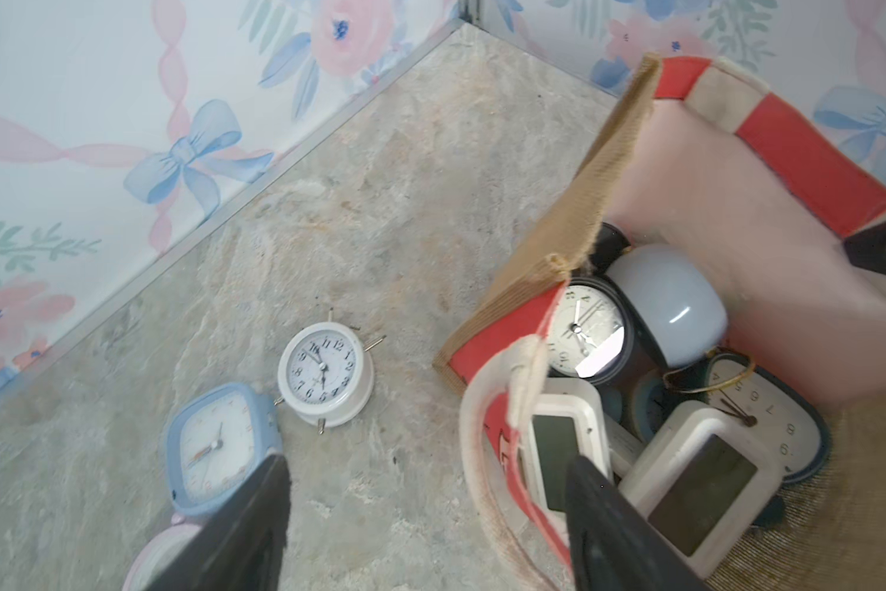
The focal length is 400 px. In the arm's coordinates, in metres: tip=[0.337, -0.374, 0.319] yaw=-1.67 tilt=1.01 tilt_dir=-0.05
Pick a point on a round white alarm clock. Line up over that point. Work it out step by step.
Round white alarm clock: pixel (325, 372)
Where the gripper would land: (464, 491)
Offset right in the image ≈ -0.127 m
Offset up in the image ≈ 0.090 m
Image right, in the arm's axes = (cos(yaw), sin(yaw)) = (cos(-1.67), sin(-1.67)) = (-0.099, -0.995)
Image up, in the arm's axes = (-sin(yaw), cos(yaw)) = (0.995, -0.099)
Move = offset right × image right + offset up × image up = -0.127 × (-0.099, -0.995) + 0.090 × (0.995, -0.099) = (0.102, 0.117) m
Target = tip + move = (0.337, -0.374) + (0.102, 0.117) = (0.439, -0.257) m
Distance to move = √(0.102² + 0.117²) = 0.155 m
Lined up to begin with (within 0.02 m)? 0.155 ≥ 0.02, so no
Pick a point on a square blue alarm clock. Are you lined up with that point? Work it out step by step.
Square blue alarm clock: pixel (217, 449)
Where the gripper would land: (464, 491)
Offset right in the image ≈ -0.217 m
Offset up in the image ≈ 0.031 m
Image right, in the arm's axes = (cos(yaw), sin(yaw)) = (cos(-1.67), sin(-1.67)) = (-0.099, -0.995)
Image up, in the arm's axes = (-sin(yaw), cos(yaw)) = (0.995, -0.099)
Move = offset right × image right + offset up × image up = -0.217 × (-0.099, -0.995) + 0.031 × (0.995, -0.099) = (0.052, 0.213) m
Target = tip + move = (0.337, -0.374) + (0.052, 0.213) = (0.389, -0.161) m
Distance to move = √(0.052² + 0.213²) = 0.219 m
Lined up (within 0.02 m)? 0.219 ≥ 0.02, so no
